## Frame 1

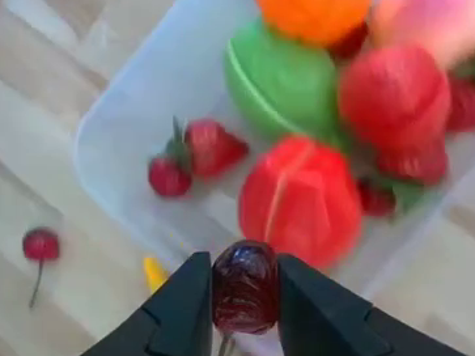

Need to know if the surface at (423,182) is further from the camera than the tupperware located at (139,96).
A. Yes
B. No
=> B
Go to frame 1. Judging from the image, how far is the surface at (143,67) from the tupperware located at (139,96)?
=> 1.9 centimetres.
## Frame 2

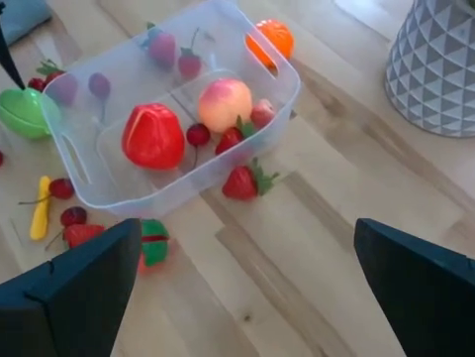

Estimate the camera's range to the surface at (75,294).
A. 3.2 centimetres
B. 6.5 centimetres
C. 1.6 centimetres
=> B
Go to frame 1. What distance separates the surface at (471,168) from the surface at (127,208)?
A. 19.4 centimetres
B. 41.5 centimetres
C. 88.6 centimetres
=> A
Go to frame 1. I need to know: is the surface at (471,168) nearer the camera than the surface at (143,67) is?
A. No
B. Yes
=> B
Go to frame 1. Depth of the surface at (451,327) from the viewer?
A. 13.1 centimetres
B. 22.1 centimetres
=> B
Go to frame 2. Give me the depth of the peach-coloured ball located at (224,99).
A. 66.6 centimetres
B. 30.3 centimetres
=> B
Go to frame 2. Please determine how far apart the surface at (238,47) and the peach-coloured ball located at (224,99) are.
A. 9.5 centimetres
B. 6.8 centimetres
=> B
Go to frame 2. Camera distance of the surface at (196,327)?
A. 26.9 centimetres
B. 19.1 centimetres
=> A
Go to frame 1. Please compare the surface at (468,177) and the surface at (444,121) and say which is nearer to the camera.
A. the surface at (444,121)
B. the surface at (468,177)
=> A
